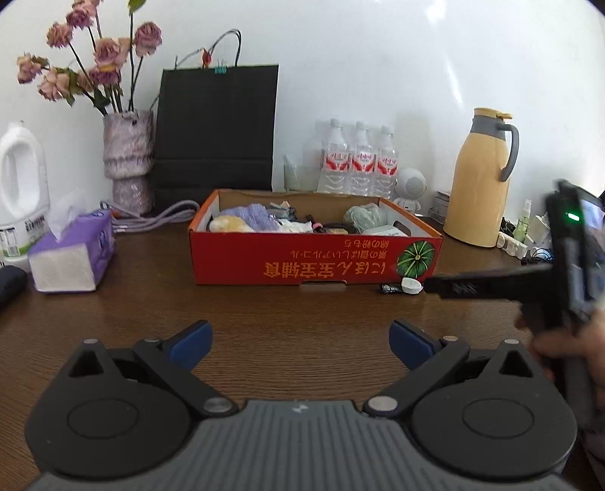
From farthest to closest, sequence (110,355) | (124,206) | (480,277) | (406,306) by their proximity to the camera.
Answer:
(124,206) → (406,306) → (480,277) → (110,355)

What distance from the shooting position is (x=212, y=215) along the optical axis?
0.43m

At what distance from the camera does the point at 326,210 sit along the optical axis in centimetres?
53.8

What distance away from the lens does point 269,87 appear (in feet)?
1.55

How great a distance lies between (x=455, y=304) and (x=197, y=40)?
74.4 centimetres

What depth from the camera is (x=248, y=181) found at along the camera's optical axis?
545 millimetres

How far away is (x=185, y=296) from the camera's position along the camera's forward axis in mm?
302

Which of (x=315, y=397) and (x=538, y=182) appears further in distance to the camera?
(x=538, y=182)

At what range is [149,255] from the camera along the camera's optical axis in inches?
15.16

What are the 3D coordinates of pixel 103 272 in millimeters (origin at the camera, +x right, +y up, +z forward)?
(-265, -26, 311)

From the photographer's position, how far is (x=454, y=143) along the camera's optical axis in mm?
660

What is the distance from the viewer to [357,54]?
0.55 meters

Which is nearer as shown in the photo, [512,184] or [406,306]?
[406,306]

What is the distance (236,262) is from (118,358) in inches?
9.55

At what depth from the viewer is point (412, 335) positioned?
0.11m

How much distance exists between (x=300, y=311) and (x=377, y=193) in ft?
1.46

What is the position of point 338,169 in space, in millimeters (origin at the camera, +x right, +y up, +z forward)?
(85, 187, 611)

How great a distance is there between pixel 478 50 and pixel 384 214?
63.7cm

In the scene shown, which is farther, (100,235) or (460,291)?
(100,235)

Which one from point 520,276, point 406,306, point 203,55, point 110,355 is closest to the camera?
point 110,355

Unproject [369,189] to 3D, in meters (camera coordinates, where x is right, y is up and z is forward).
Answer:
(0.162, 0.151, 0.646)

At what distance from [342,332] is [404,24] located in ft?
2.46

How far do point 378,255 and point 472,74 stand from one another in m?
0.69
